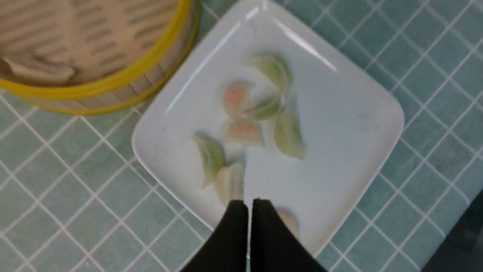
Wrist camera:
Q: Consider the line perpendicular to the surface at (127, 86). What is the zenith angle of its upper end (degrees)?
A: 90 degrees
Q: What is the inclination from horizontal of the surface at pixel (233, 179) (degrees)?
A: 5 degrees
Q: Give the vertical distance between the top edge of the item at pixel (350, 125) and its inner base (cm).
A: 1.8 cm
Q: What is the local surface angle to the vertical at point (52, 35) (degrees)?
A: 86 degrees
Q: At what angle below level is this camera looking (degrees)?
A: 81 degrees
